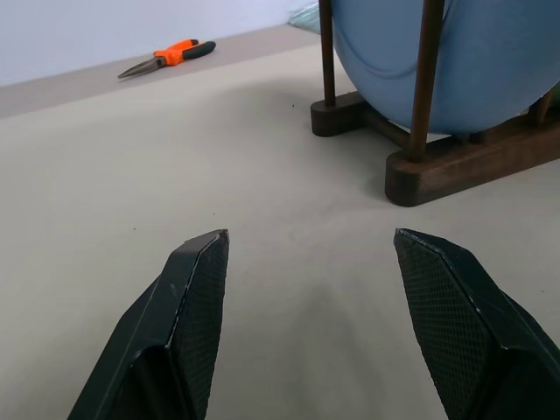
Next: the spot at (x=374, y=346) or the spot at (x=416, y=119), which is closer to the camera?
The spot at (x=374, y=346)

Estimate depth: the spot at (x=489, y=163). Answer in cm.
Approx. 17.3cm

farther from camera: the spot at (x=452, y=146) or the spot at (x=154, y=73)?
The spot at (x=154, y=73)

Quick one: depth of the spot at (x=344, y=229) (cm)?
Approx. 16.0cm

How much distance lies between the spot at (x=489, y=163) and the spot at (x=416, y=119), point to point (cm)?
Approx. 5.1cm

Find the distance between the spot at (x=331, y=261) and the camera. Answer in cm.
Approx. 14.4cm

